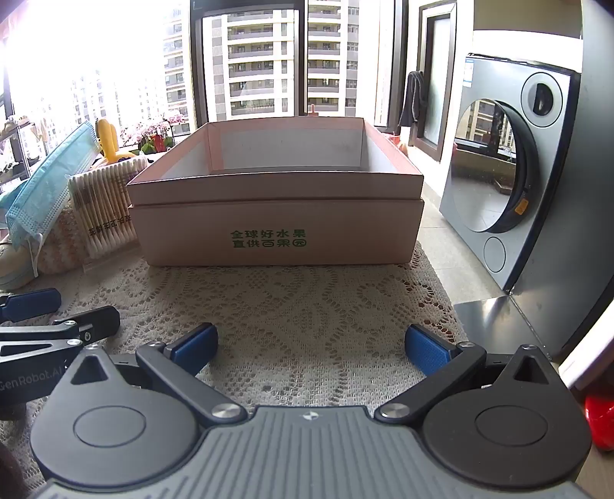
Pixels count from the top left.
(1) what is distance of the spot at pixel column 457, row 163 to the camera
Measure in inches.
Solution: Close to 42.6 inches.
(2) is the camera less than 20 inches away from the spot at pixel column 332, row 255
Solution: Yes.
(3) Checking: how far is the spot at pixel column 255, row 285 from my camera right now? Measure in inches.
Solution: I'd estimate 7.3 inches.
